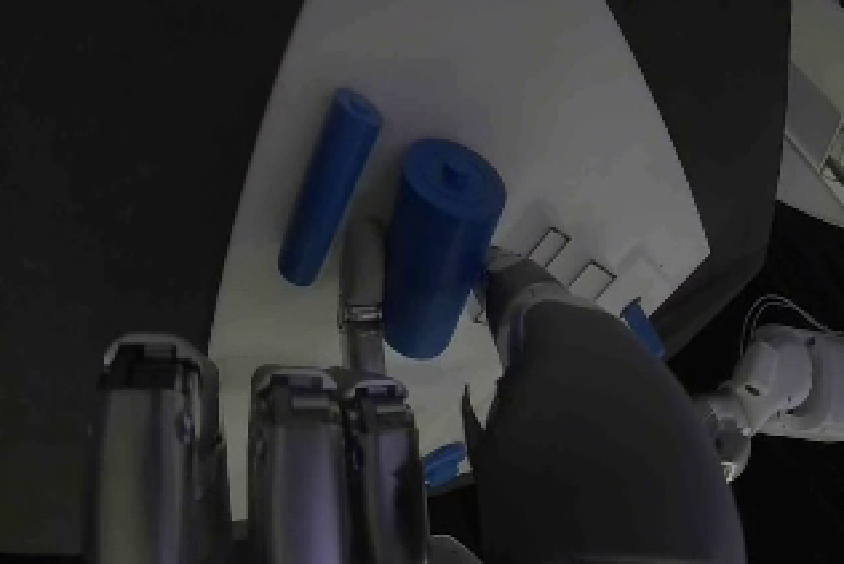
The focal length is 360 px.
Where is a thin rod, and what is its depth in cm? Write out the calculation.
Pixel: (329, 183)
Endpoints: (288, 280), (363, 97)
Apparent size = √((363 - 288)² + (280 - 97)²) = 198 px
Real size ≈ 4.9 cm
Distance from the camera = focal length × real size / apparent size = 360 × 4.9 / 198 = 8.9 cm
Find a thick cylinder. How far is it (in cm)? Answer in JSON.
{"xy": [436, 244], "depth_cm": 9.8}
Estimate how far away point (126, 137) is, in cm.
7.2
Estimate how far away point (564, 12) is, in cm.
9.2
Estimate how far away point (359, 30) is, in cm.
7.8
